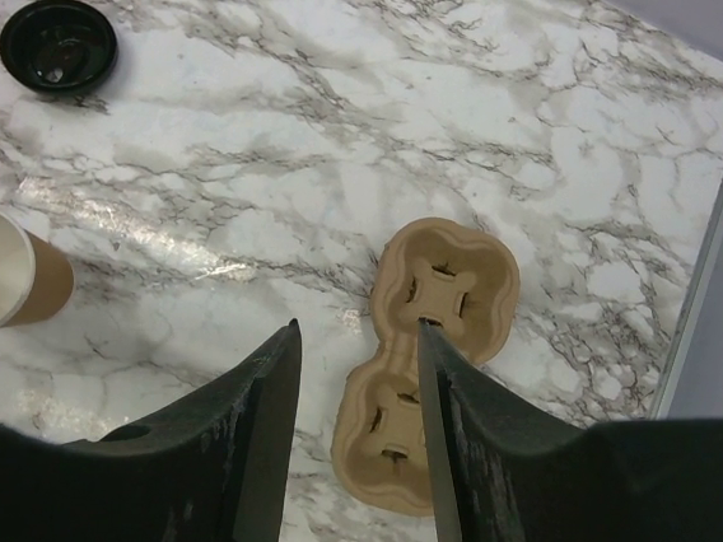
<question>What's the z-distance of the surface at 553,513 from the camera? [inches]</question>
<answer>Approximately 1.9in.</answer>
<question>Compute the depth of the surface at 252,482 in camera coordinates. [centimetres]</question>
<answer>Maybe 9.5cm.</answer>
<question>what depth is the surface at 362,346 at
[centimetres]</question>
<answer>43.5cm.</answer>
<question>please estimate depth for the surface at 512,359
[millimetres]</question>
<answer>The depth is 444mm.</answer>
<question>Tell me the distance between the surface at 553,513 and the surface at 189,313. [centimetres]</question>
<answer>I get 41.3cm.</answer>
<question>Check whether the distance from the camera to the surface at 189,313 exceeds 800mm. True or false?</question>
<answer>False</answer>
